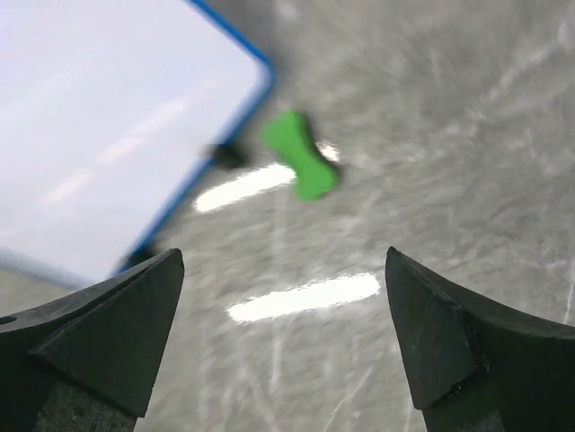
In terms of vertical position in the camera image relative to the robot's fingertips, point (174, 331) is further down.
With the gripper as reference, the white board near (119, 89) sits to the left.
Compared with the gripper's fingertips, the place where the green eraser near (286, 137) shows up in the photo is higher.
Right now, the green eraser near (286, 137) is 16.2 centimeters from the gripper tips.
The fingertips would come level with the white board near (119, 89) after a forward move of 15.9 centimeters.
